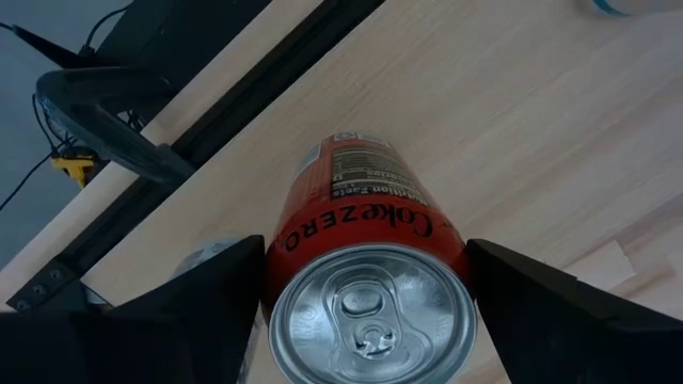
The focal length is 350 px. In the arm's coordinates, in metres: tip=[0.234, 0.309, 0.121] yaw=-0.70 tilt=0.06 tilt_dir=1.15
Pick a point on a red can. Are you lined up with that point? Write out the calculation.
Red can: pixel (367, 230)
Where the gripper would land: (375, 255)
Gap right in the picture ≈ -0.004 m
Gap up in the picture ≈ 0.017 m
Picture right, in the arm's axes = (cos(yaw), sin(yaw)) = (cos(-0.70), sin(-0.70)) = (0.765, -0.644)
Picture up, in the arm's axes = (-sin(yaw), cos(yaw)) = (0.644, 0.765)
Move = gap right × picture right + gap up × picture up = -0.004 × (0.765, -0.644) + 0.017 × (0.644, 0.765) = (0.008, 0.016) m
Target = tip + move = (0.234, 0.309) + (0.008, 0.016) = (0.242, 0.325) m
Length of the move = √(0.008² + 0.016²) = 0.018 m
Lined up (within 0.02 m)? 0.018 < 0.02, so yes
